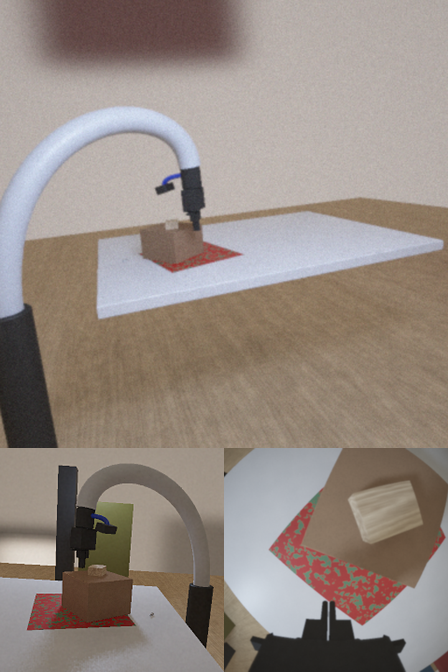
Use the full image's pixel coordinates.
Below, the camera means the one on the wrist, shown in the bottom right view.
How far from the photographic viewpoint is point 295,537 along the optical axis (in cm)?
19.7

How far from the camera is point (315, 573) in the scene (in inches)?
8.43

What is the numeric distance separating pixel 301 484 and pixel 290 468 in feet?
0.121

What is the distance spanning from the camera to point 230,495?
0.165 meters

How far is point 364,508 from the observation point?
8.4 centimetres

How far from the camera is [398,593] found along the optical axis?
0.238 metres

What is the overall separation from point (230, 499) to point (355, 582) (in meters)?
0.282

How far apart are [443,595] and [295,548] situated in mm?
376

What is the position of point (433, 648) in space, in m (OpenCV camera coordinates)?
(0.393, 0.350, 0.331)

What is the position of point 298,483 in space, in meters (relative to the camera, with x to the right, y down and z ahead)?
(-0.058, -0.122, 0.175)

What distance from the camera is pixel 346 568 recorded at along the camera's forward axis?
0.708 feet

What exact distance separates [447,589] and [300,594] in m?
0.363

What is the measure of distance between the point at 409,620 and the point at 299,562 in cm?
28.7

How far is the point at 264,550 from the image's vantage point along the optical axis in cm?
19.8

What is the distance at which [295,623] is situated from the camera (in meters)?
0.240

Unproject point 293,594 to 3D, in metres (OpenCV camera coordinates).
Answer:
(-0.077, 0.063, 0.222)

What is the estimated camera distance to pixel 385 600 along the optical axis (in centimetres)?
23.9
